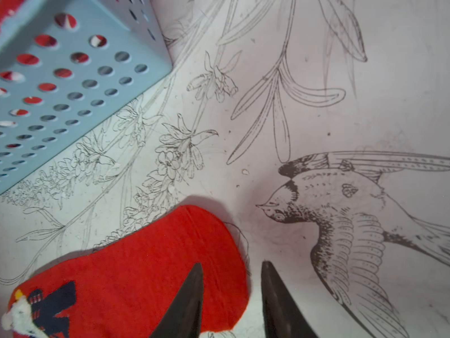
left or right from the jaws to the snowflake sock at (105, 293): left
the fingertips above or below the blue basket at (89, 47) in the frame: below
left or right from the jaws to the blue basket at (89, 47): left
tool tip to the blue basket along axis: 5 centimetres
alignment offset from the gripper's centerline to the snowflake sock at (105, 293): left by 11 centimetres, then down by 7 centimetres
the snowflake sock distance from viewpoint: 16 centimetres
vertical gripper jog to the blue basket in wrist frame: up by 10 centimetres
